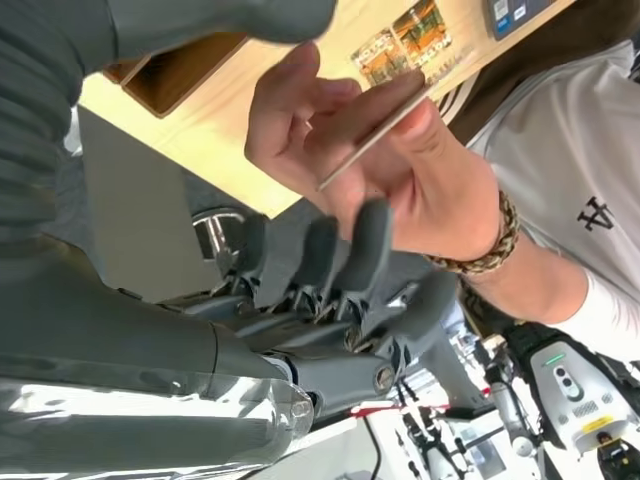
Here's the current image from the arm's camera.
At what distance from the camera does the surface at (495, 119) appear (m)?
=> 0.875 m
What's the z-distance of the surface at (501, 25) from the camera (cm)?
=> 55.7 cm
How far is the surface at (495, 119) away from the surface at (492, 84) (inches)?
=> 2.8 in
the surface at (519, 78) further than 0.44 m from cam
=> Yes
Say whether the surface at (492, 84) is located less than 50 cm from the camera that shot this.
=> No
